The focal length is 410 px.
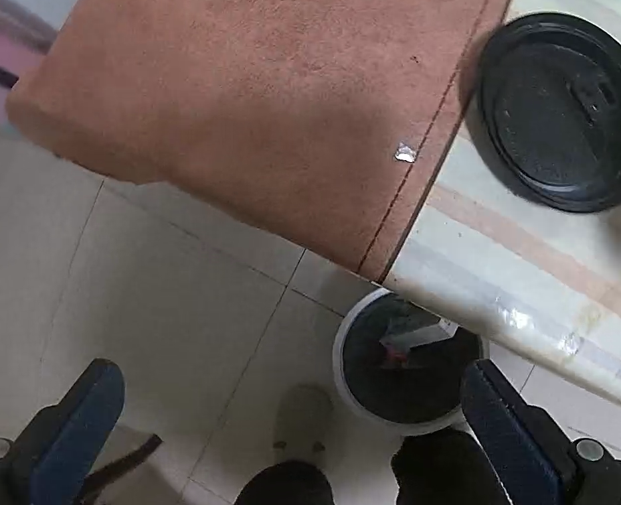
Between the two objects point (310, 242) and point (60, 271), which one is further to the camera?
point (60, 271)

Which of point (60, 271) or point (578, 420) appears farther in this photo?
point (60, 271)

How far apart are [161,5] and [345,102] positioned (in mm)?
137

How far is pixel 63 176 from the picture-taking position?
105.4 cm

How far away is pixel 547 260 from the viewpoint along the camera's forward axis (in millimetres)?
156

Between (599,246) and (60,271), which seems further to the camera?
(60,271)

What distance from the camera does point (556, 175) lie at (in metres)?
0.15

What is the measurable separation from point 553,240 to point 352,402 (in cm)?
56.6

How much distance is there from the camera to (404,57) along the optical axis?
174 mm

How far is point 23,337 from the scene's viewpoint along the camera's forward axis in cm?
104.6

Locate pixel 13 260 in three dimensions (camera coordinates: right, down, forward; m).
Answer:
(-0.951, 0.030, 1.074)

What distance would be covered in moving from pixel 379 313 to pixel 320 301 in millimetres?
229

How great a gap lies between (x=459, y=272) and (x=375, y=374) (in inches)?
24.52

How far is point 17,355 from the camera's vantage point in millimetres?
1048

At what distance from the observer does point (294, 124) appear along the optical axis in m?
0.18

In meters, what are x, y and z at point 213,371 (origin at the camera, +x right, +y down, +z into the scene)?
(-0.226, 0.280, 0.919)

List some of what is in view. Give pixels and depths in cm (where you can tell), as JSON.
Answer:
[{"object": "brown cloth", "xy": [286, 42], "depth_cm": 18.7}, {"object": "white-rimmed trash bin", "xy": [411, 370]}]

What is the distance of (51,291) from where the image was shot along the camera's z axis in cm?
103.1
